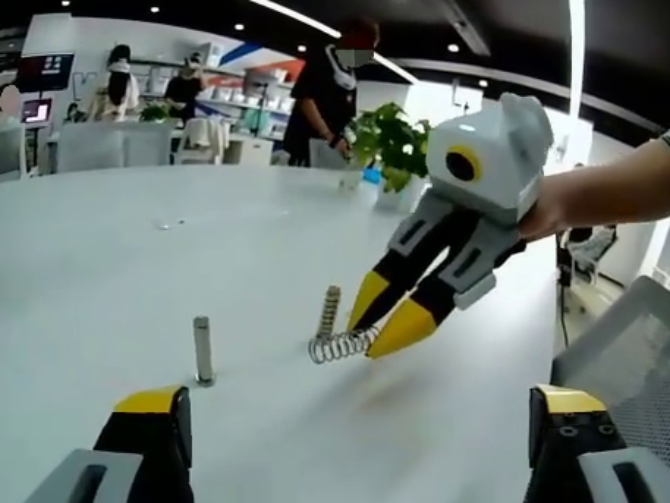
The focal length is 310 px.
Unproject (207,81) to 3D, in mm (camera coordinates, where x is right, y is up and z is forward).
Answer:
(-2018, 2660, 4039)

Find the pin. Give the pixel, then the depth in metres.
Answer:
[201,352], 0.196 metres

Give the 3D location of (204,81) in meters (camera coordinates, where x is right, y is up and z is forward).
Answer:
(-2.061, 2.657, 4.019)

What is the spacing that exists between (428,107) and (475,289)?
5.156 metres

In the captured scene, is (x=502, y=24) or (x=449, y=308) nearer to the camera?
(x=449, y=308)

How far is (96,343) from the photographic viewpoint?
7.94 inches

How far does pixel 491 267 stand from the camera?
181 millimetres

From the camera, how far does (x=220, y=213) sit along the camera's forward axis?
59.1 centimetres

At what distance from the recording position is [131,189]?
0.625 m

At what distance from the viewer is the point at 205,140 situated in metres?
2.589

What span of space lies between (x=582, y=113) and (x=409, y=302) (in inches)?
195.99

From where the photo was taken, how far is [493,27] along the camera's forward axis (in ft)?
8.367

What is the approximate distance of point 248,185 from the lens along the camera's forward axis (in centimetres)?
87.4

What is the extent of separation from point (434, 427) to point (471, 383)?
3.14 inches

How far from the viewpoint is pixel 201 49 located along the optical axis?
385.7 cm

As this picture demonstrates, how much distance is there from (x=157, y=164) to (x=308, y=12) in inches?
150.36

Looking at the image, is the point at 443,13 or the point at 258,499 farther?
the point at 443,13

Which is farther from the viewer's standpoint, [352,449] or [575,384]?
[575,384]
